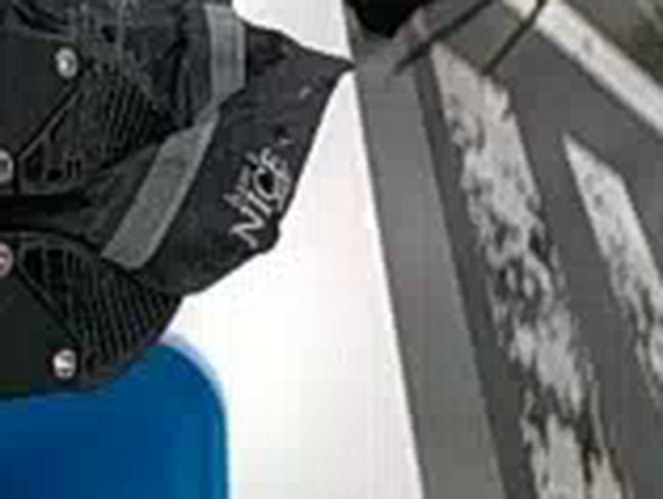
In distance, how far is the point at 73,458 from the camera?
321 mm

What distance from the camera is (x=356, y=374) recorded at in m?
0.54

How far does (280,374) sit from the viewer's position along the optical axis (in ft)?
1.61

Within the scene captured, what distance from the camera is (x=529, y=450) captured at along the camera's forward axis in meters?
2.18

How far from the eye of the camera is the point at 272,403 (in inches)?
18.60

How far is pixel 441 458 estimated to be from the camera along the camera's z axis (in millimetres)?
1909

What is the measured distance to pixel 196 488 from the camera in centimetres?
30.1

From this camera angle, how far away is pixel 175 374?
1.015 ft
